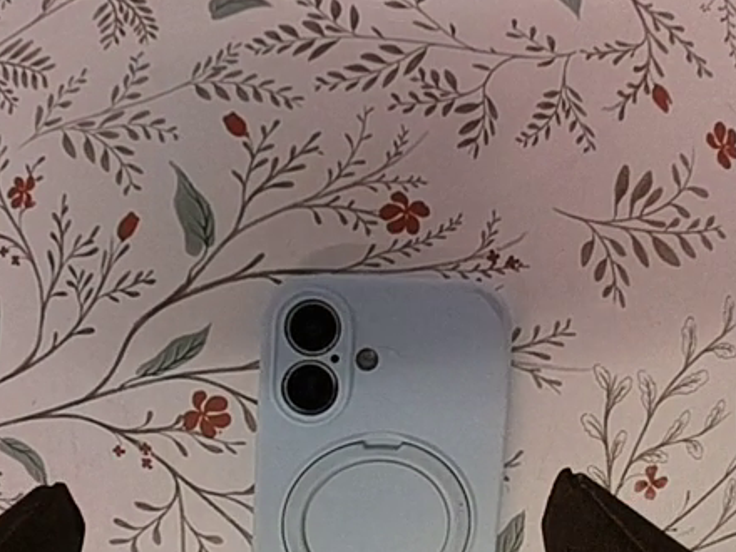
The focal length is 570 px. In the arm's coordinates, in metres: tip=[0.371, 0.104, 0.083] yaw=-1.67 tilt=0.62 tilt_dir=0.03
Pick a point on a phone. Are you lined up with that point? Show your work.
Phone: at (383, 383)
Where the gripper would land if lowered vertically: (330, 447)
Error right in the image ≈ 0.016 m
Error up in the image ≈ 0.019 m
Image right, in the arm's axes = (cos(yaw), sin(yaw)) = (cos(-1.67), sin(-1.67)) = (-0.099, -0.995)
Image up, in the arm's axes = (-sin(yaw), cos(yaw)) = (0.995, -0.099)
Move = error right * image right + error up * image up = 0.016 * (-0.099, -0.995) + 0.019 * (0.995, -0.099) = (0.017, -0.018) m
Target = tip + move = (0.371, 0.104) + (0.017, -0.018) = (0.388, 0.086) m
Length of the move = sqrt(0.017^2 + (-0.018)^2) = 0.025 m
Lined up (within 0.02 m)? 0.025 >= 0.02, so no
